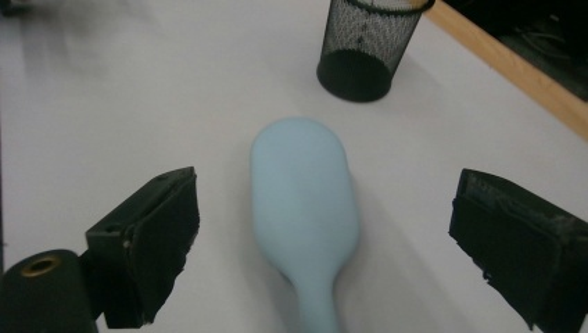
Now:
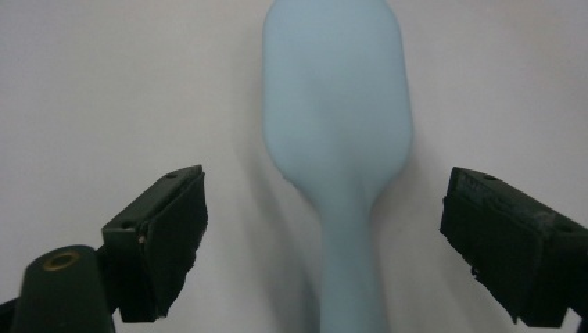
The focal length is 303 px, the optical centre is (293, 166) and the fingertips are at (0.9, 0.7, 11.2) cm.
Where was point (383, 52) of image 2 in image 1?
[334, 166]
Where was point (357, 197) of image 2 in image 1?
[323, 271]
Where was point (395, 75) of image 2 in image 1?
[344, 182]
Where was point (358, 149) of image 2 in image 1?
[322, 236]
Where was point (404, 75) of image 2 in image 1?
[350, 181]
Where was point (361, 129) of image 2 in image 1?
[323, 222]
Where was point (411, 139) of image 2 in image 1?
[359, 228]
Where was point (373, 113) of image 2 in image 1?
[331, 210]
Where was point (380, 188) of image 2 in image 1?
[340, 264]
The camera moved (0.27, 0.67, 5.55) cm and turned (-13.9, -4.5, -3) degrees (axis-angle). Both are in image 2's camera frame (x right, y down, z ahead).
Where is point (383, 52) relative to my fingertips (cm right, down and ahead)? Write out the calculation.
In image 1: (334, 166)
Lens distortion: small
Corrected for the turn = (334, 166) rotated by (13.9, 4.5, 3) degrees = (362, 93)
Disparity in y = 93 - 52 = 41 px
Pixels from centre = 93 - 166 = -73 px
Depth = (focal length * move down - pixels from centre * move ahead) / disparity = (303 * 0.67 - (-73) * 5.55) / 41 = (203.01 - (-405.15)) / 41 = 608.16 / 41 = 14.8 cm
Right of the camera = (x - centre x) * depth / focal length = (383 - 293) * 14.8 / 303 = 4.4 cm
Down from the camera = (y - centre y) * depth / focal length = (52 - 166) * 14.8 / 303 = -5.6 cm
Offset = (right, down, depth) - fingertips = (4.4, -5.6, 14.8) - (0.9, 0.7, 11.2) = (3.5, -6.3, 3.6) cm
Between the fingers? no
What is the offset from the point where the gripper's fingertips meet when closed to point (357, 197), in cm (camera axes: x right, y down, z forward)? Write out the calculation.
In image 1: (323, 271)
Lens distortion: small
Corrected for the turn = (323, 271) rotated by (13.9, 4.5, 3) degrees = (342, 196)
Disparity in x = 342 - 357 = -15 px
Pixels from centre = 342 - 293 = 49 px
Depth = (focal length * move right - pixels from centre * move ahead) / disparity = (303 * 0.27 - 49 * 5.55) / (-15) = (81.81 - 271.95) / (-15) = -190.14 / (-15) = 12.7 cm
Right of the camera = (x - centre x) * depth / focal length = (357 - 293) * 12.7 / 303 = 2.7 cm
Down from the camera = (y - centre y) * depth / focal length = (197 - 166) * 12.7 / 303 = 1.3 cm
Offset = (right, down, depth) - fingertips = (2.7, 1.3, 12.7) - (0.9, 0.7, 11.2) = (1.8, 0.6, 1.5) cm
Between the fingers? maybe
